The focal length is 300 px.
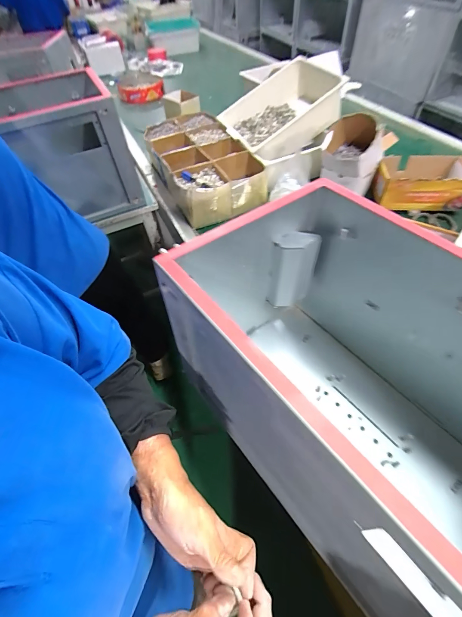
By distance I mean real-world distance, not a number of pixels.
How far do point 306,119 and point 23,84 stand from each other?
0.861 metres

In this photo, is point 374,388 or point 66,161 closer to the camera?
point 374,388

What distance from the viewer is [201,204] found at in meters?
0.842

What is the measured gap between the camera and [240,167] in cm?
93.5

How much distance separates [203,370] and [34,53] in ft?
4.451

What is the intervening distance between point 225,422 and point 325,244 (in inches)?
13.70

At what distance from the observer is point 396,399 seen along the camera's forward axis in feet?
1.830

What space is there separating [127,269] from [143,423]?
1382 mm

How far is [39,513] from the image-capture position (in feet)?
0.625

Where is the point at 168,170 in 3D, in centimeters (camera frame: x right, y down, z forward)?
(-17.9, -39.7, 87.3)

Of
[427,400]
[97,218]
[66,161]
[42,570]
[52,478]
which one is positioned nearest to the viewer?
[42,570]

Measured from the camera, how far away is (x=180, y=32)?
1970mm

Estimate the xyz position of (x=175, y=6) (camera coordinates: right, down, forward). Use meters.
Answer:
(-0.361, -1.952, 1.959)

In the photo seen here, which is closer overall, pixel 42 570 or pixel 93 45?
pixel 42 570

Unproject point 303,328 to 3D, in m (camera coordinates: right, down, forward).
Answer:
(0.158, 0.045, 0.665)

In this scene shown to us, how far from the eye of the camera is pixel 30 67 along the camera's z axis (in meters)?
1.103

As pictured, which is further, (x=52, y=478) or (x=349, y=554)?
(x=349, y=554)

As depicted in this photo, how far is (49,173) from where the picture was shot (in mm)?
820

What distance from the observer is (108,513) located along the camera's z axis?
230mm

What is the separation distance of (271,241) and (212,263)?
0.128 meters

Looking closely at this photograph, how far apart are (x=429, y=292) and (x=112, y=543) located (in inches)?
18.92

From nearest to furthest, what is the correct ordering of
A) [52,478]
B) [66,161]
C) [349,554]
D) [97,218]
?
[52,478] → [349,554] → [66,161] → [97,218]

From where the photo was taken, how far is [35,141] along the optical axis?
76.8 centimetres
